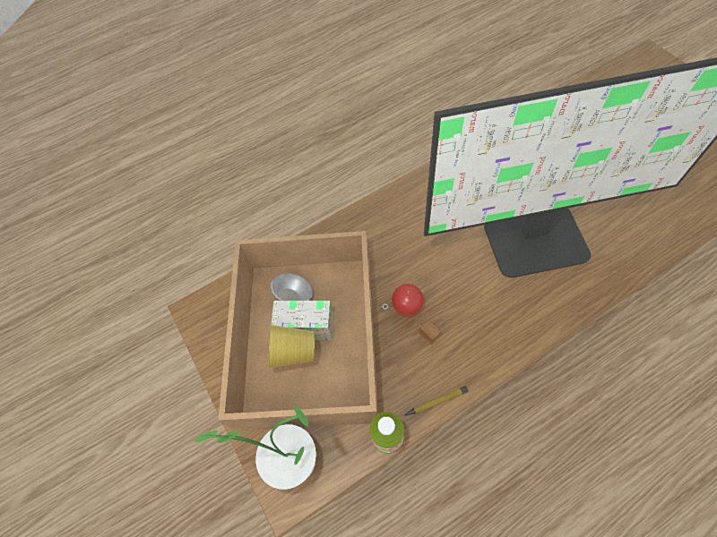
the bottle at (387, 432) z distance from camera (inches):
34
depth at the monitor at (565, 158) (inches):
35
the block at (430, 332) camera range (inches):
41
less depth (the spot at pixel (234, 71) vs the bowl at (291, 287)):
bowl at (291, 287)
the spot at pixel (507, 164) depth (from camera) (inches):
34
camera-to-spot at pixel (323, 209) distance (inches):
84
